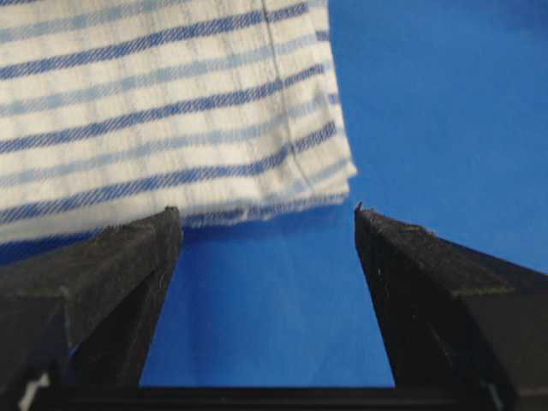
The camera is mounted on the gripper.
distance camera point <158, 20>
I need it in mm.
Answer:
~187 millimetres.
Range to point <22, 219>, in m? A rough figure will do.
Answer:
~0.17 metres.
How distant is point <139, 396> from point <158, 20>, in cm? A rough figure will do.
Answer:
~14 centimetres.
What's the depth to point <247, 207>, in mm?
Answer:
~188 millimetres.
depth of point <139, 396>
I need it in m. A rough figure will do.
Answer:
~0.08 metres.
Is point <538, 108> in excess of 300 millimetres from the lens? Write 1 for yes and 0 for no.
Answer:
0
